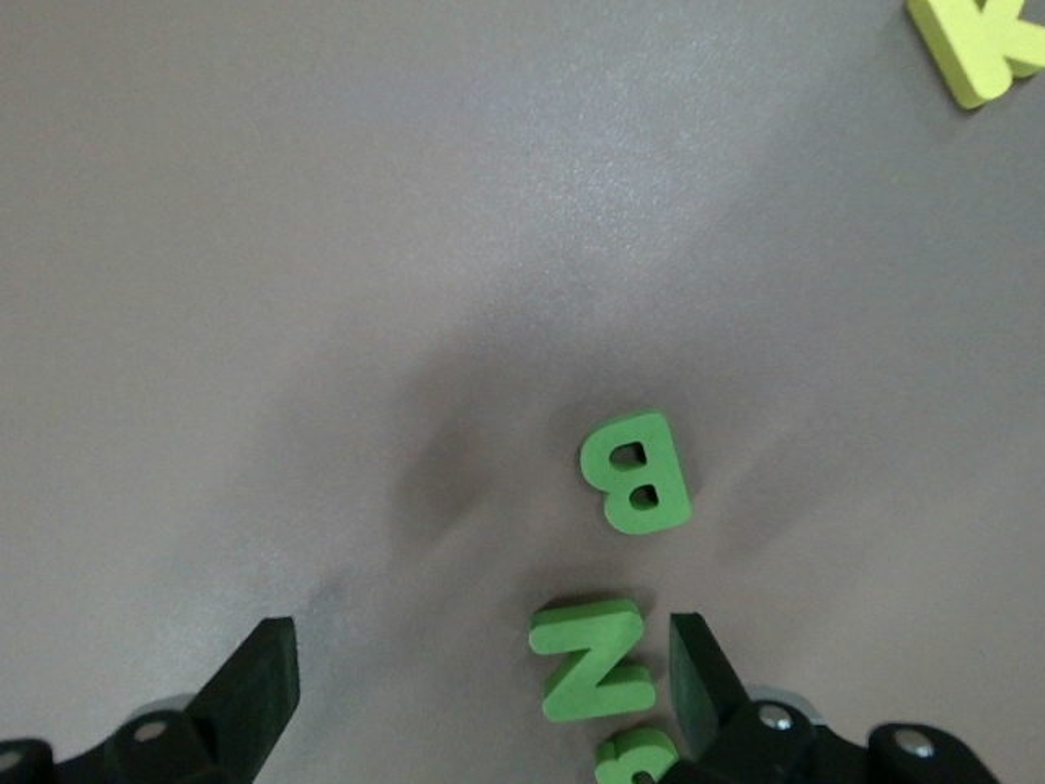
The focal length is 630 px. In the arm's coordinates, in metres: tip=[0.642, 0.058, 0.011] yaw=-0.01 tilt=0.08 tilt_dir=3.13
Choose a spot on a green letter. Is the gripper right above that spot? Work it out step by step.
Green letter: at (644, 485)
Spot straight below the gripper: (492, 597)
Error right in the picture ≈ 0.042 m
Error up in the picture ≈ 0.033 m
Picture right, in the arm's axes = (cos(yaw), sin(yaw)) = (cos(-0.01), sin(-0.01)) = (1.000, -0.010)
Picture up, in the arm's axes = (-sin(yaw), cos(yaw)) = (0.010, 1.000)
Move = error right × picture right + error up × picture up = 0.042 × (1.000, -0.010) + 0.033 × (0.010, 1.000) = (0.042, 0.033) m
Target = tip + move = (0.642, 0.058) + (0.042, 0.033) = (0.684, 0.091) m
Length of the move = √(0.042² + 0.033²) = 0.053 m
Lined up (within 0.02 m)? 0.053 ≥ 0.02, so no
